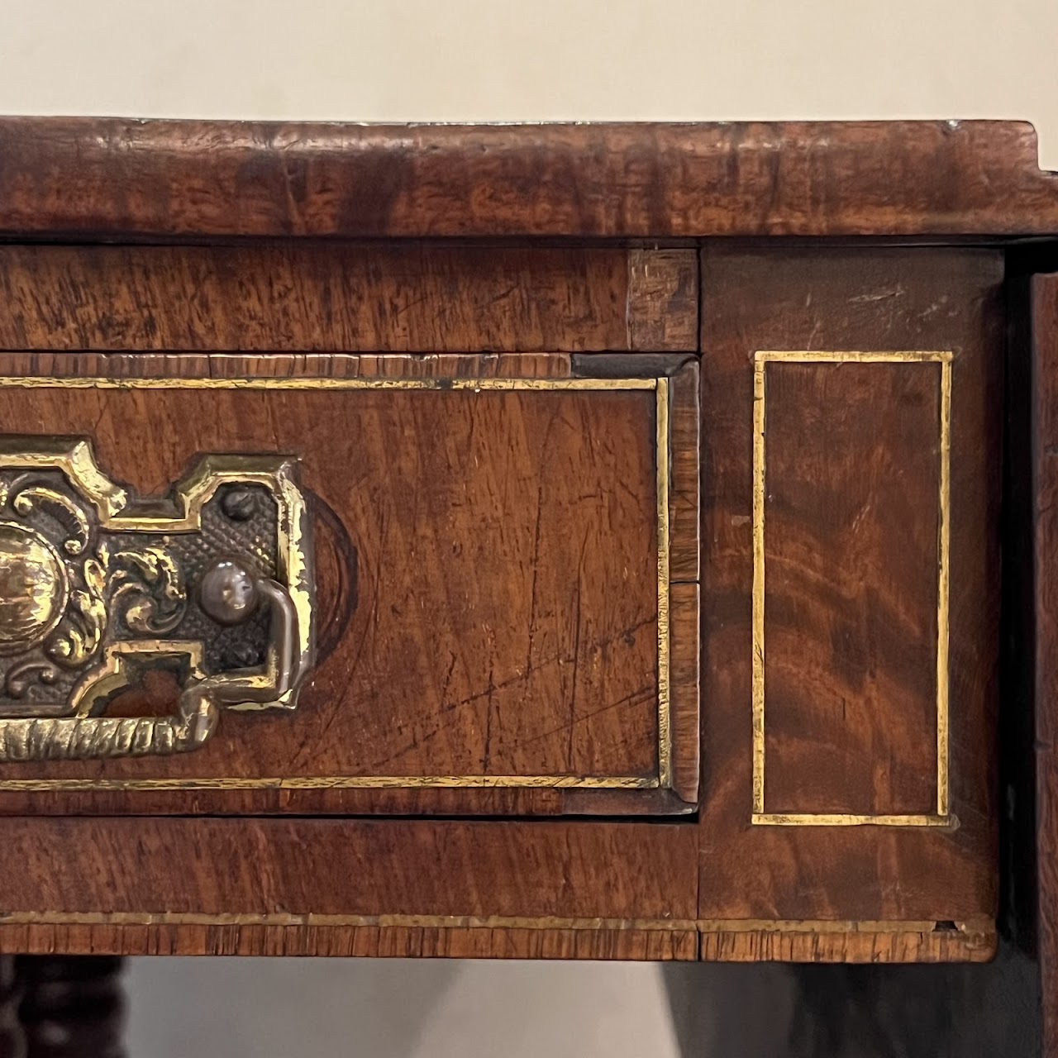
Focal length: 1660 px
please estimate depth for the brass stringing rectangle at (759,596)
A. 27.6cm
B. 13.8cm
A
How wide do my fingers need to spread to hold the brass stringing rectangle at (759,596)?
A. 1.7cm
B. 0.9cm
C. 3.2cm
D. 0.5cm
C
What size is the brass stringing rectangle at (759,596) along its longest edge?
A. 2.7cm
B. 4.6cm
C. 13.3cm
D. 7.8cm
D
